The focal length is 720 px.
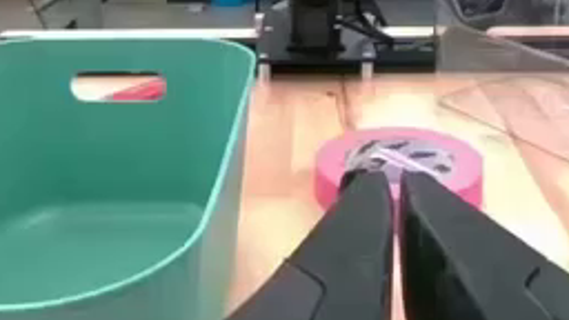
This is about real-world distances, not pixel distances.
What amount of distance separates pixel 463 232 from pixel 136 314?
0.156 m

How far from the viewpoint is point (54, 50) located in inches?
18.08

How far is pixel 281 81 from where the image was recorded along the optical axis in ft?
2.418

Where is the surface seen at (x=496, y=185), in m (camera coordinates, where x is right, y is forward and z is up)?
(0.156, 0.523, -0.018)

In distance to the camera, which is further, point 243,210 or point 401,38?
point 401,38

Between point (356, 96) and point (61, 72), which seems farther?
point (356, 96)

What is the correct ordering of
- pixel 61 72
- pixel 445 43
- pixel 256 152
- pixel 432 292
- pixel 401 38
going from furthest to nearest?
pixel 401 38, pixel 445 43, pixel 256 152, pixel 61 72, pixel 432 292

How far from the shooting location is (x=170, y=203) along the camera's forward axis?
19.23 inches

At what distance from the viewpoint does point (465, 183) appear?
478 millimetres

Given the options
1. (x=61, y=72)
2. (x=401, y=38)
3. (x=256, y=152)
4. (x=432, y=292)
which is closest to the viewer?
(x=432, y=292)

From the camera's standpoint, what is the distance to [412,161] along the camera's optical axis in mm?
511

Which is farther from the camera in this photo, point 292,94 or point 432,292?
point 292,94

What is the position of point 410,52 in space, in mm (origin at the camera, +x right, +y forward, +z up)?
(137, 767, 117)

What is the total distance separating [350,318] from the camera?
0.065 metres

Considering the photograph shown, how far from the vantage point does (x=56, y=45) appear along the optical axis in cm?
45.8

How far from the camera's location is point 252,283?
42.5 cm

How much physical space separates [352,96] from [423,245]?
2.013 feet

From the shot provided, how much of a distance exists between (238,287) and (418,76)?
398 millimetres

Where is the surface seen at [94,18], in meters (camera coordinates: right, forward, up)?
(-0.624, 2.386, 0.469)

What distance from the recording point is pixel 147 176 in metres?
0.485

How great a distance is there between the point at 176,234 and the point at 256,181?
0.091m

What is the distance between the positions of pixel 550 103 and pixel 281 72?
0.967 ft

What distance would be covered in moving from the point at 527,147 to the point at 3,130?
0.392 metres
